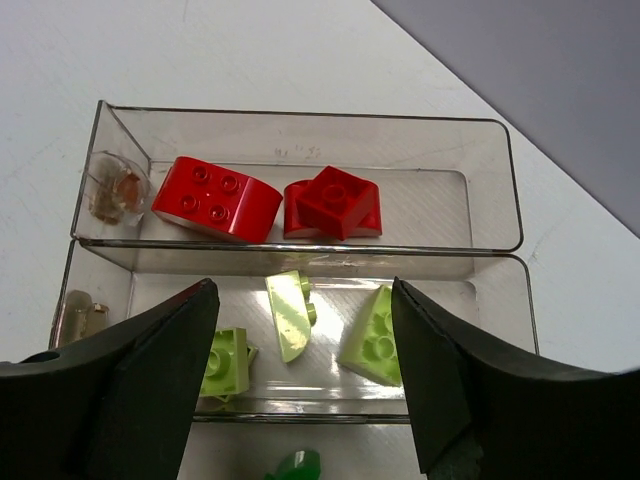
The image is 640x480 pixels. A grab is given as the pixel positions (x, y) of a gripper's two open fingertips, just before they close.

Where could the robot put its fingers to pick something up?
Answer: [[299, 383], [303, 240]]

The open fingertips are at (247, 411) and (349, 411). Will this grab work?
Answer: No

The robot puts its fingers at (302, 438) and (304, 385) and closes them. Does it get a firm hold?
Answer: Yes

